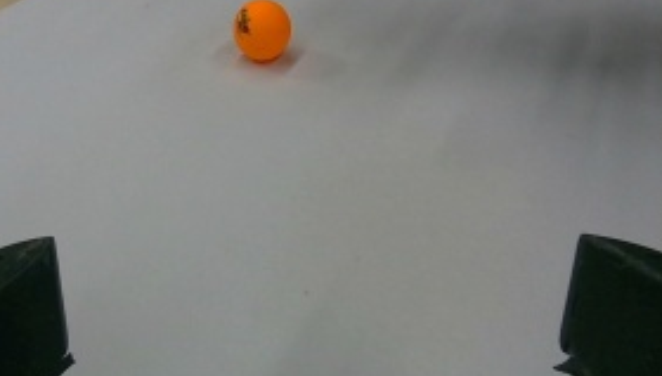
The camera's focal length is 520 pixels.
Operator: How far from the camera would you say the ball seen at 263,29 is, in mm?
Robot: 348mm.
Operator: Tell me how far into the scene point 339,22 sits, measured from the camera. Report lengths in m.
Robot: 0.423m.
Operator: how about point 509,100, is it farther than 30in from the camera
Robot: Nope.
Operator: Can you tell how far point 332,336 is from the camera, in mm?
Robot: 215mm.
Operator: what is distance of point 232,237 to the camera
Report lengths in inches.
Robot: 9.9in.
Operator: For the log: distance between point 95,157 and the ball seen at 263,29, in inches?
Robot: 5.5in.
